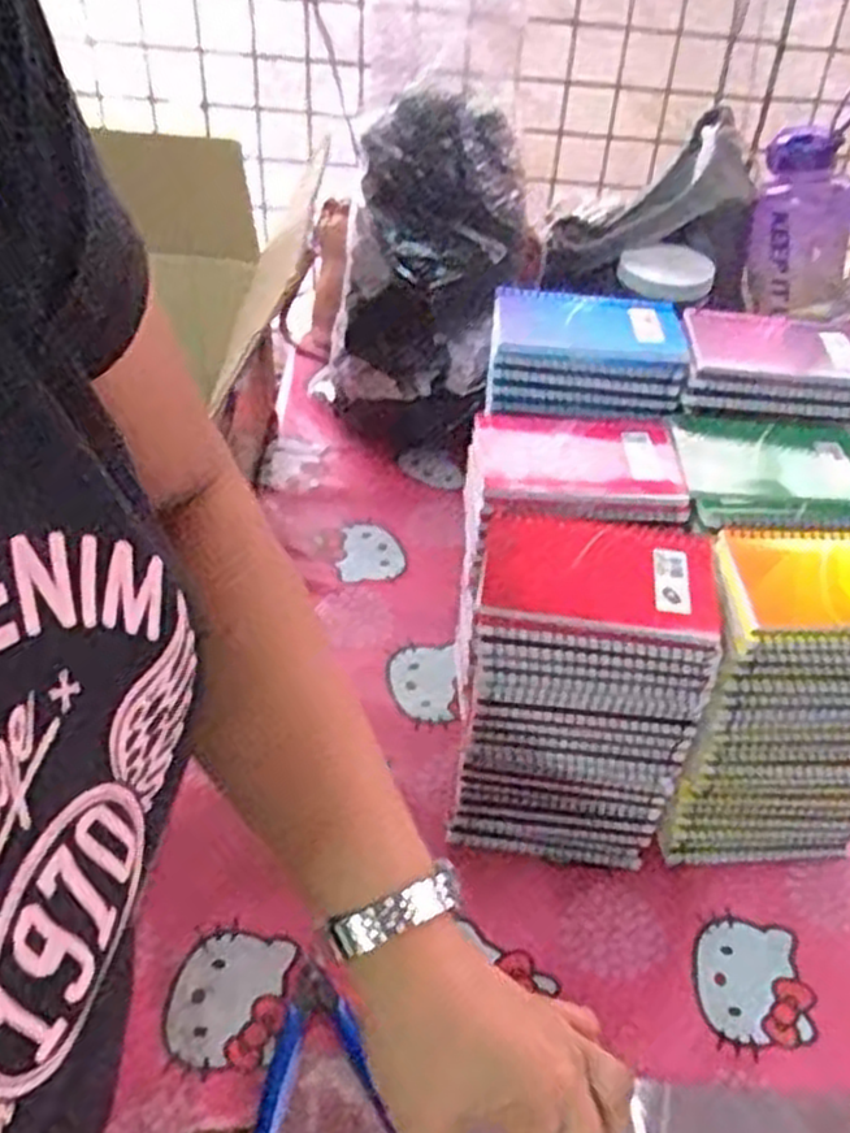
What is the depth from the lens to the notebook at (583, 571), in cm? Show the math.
Opposite edges: (481, 565), (717, 589)
Real span across the line of sight ≈ 13.6 cm
Span in the image = √((717 − 481)² + (589 − 565)²) = 237 px
Focal length ≈ 980 px
Depth = focal length × real span ÷ span in the image = 980 × 13.6 ÷ 237 = 56.2 cm
